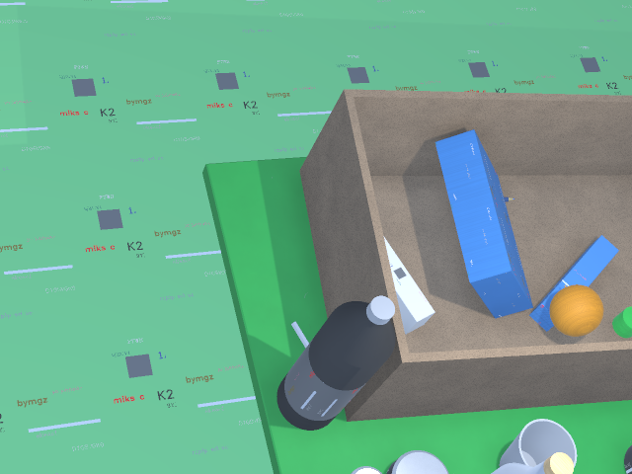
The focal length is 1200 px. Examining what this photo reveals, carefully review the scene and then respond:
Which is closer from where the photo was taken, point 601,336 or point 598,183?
point 601,336

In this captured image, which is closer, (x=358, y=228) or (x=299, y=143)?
(x=358, y=228)

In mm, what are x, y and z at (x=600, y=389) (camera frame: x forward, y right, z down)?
(1722, 410, 219)

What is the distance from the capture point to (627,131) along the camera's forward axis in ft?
6.115

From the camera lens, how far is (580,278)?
1821 millimetres

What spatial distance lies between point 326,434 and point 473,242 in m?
0.334

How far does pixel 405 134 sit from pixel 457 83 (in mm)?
1366

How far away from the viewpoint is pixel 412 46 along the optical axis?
3.089 m

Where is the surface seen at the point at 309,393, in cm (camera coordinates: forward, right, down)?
(153.4, -0.8, 20.1)

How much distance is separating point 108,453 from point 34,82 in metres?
0.881

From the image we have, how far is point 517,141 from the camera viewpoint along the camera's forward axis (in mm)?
1832

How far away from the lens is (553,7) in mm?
3306

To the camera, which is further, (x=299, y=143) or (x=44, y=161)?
(x=299, y=143)

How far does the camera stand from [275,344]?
1673 mm

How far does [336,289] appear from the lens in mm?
1679

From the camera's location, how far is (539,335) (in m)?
1.804

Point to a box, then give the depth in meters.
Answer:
(483, 225), 1.671 meters

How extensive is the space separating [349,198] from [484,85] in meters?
1.564
